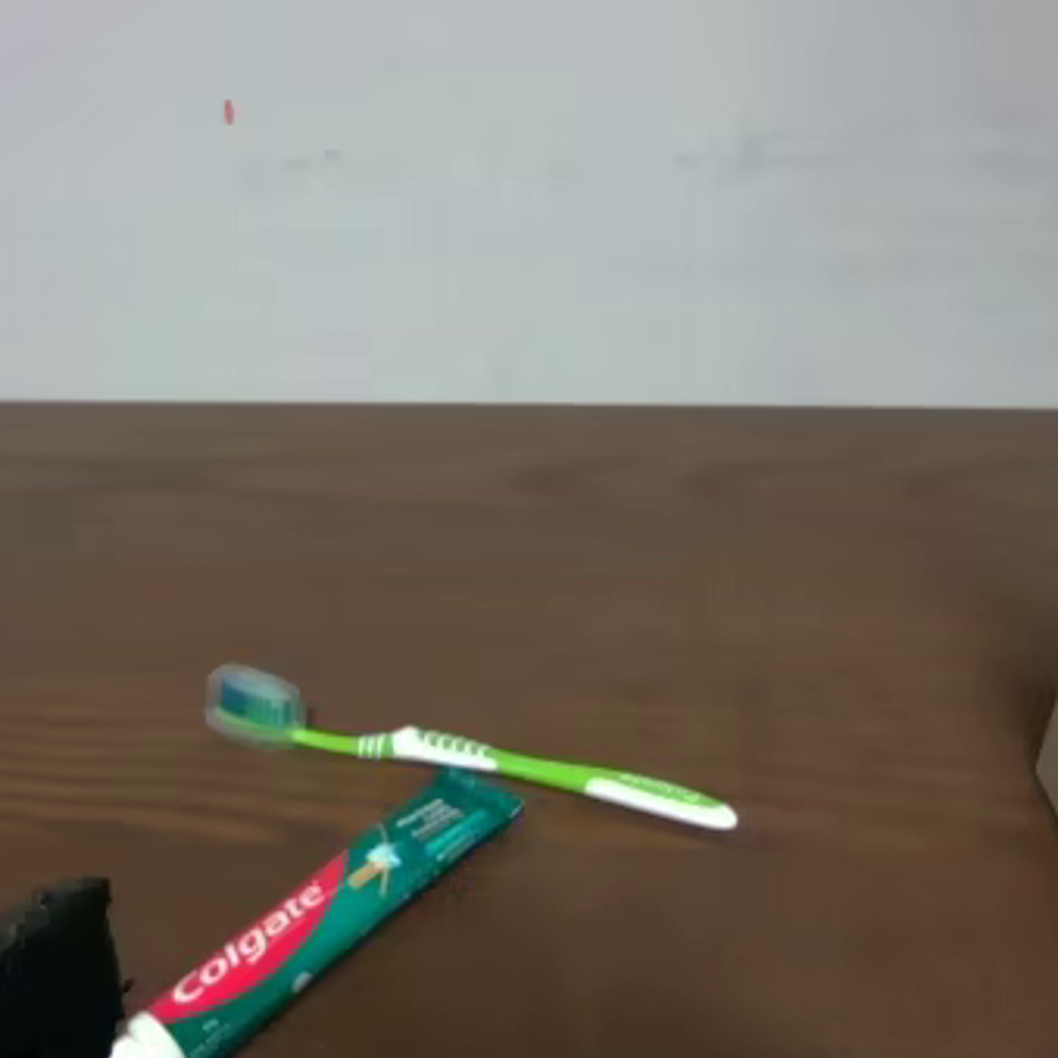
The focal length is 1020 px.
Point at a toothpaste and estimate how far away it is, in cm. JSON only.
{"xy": [176, 1043], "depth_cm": 24.6}
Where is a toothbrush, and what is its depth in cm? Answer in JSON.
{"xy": [251, 700], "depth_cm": 35.6}
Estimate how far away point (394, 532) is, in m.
0.49
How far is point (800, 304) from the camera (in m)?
0.58
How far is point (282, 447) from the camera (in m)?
0.57
